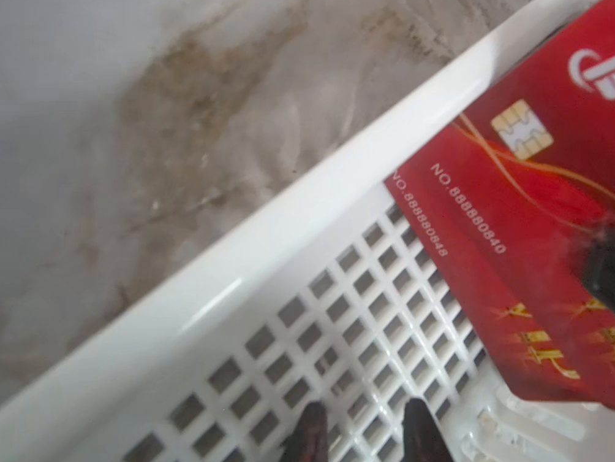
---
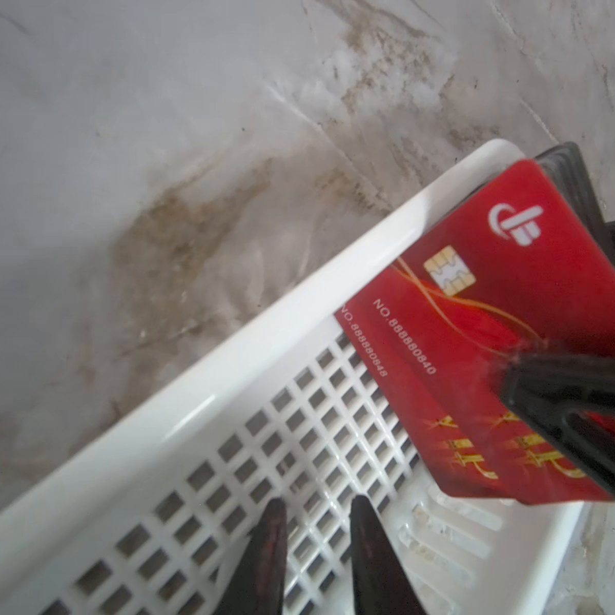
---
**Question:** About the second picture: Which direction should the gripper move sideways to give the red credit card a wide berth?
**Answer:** Left.

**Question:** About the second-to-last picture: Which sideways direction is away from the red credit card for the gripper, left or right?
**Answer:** Left.

